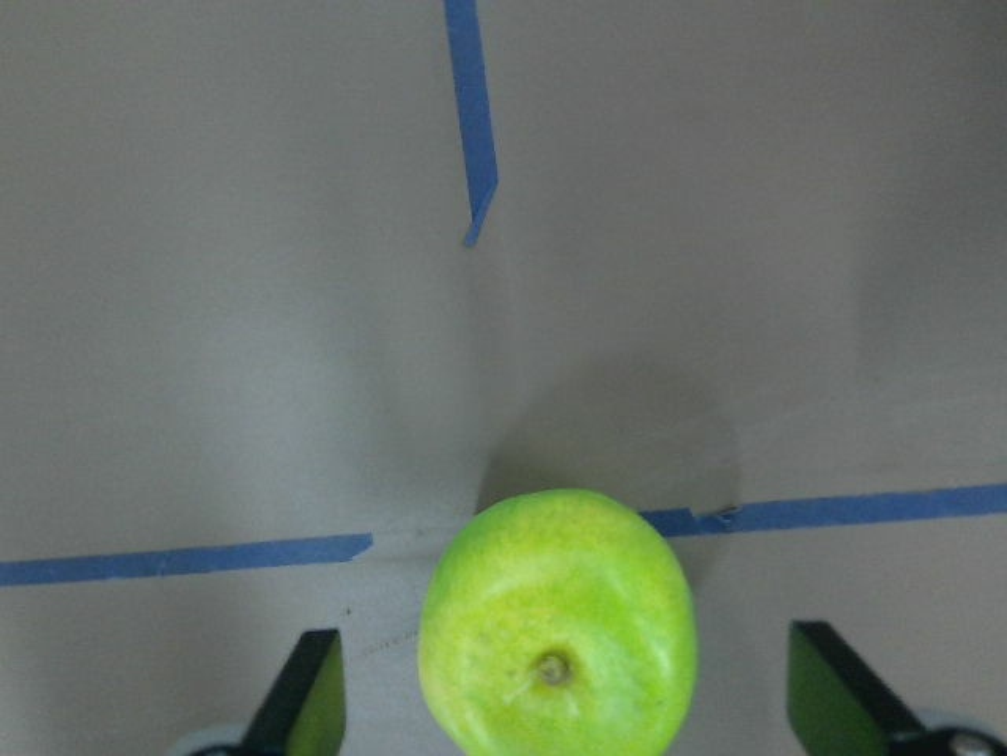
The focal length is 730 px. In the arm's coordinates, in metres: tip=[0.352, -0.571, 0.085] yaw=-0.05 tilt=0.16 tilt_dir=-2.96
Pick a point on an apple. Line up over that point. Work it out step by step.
Apple: at (557, 632)
Going straight down, the gripper lands at: (571, 587)
Offset right in the image: about -0.003 m
Offset up in the image: about -0.011 m
Image right, in the arm's axes = (cos(yaw), sin(yaw)) = (cos(-0.05), sin(-0.05)) = (0.999, -0.050)
Image up, in the arm's axes = (-sin(yaw), cos(yaw)) = (0.050, 0.999)
Move = offset right * image right + offset up * image up = -0.003 * (0.999, -0.050) + (-0.011) * (0.050, 0.999) = (-0.004, -0.011) m
Goal = tip + move = (0.352, -0.571) + (-0.004, -0.011) = (0.348, -0.582) m
Length of the move = sqrt((-0.004)^2 + (-0.011)^2) = 0.012 m
Lined up before moving (within 0.02 m)? 0.012 < 0.02, so yes
